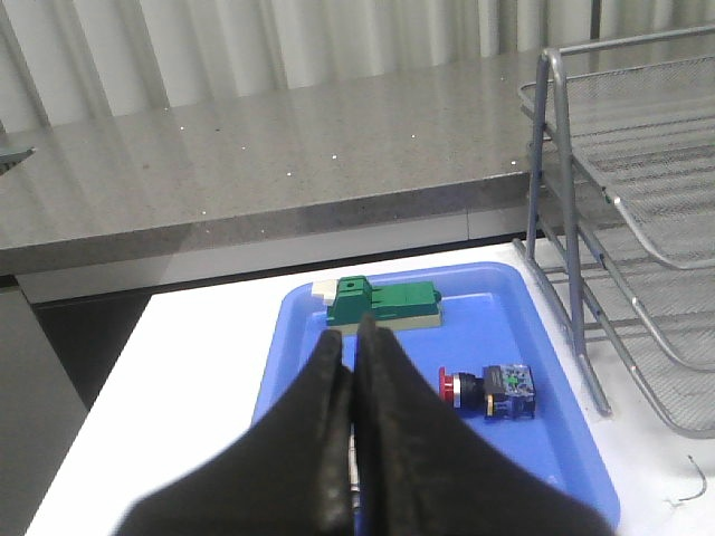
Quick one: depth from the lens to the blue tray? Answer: Estimated at 568 millimeters.
